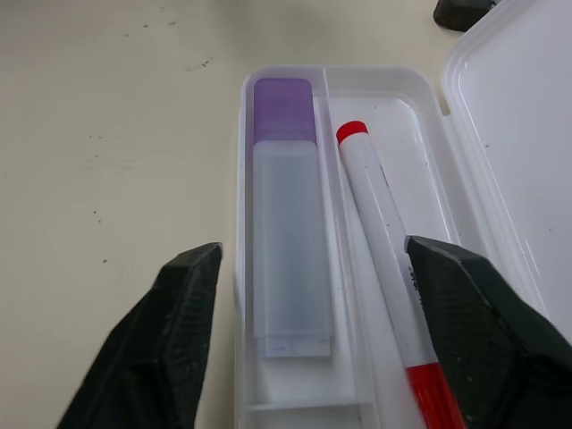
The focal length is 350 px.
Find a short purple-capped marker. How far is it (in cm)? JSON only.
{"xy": [288, 240], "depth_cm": 12.3}
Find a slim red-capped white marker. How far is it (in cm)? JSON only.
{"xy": [383, 224], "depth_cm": 12.6}
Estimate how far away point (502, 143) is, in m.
0.13
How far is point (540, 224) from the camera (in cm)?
11.5
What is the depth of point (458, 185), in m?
0.14
